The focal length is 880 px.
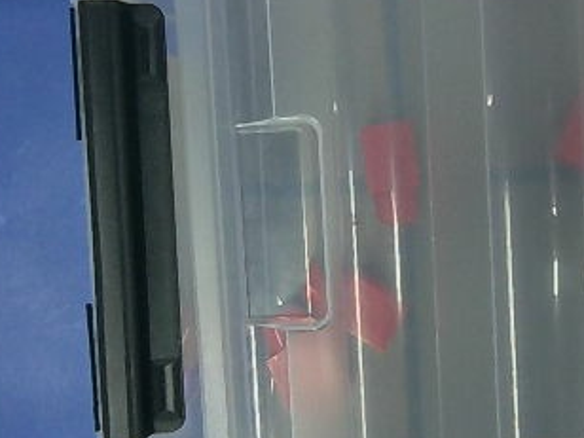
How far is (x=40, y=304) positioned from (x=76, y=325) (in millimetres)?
25

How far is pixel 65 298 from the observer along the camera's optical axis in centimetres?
54.0

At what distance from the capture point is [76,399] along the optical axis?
21.42 inches

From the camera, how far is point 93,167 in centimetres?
35.0

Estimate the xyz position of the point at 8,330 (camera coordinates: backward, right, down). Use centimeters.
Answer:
(-54.6, -16.9, 6.7)

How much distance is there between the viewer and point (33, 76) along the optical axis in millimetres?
532

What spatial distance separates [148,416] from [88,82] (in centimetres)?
13.4

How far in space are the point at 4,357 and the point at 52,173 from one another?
0.115m

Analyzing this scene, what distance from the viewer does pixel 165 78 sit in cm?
35.4

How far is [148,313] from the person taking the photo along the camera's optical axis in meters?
0.359

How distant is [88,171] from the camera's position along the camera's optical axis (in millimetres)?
352

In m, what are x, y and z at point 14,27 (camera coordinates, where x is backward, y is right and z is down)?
(-0.530, -0.161, -0.112)

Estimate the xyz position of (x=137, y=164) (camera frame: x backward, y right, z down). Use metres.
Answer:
(-0.353, -0.060, -0.022)

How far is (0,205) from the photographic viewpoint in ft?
1.772

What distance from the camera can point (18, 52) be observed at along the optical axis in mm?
531
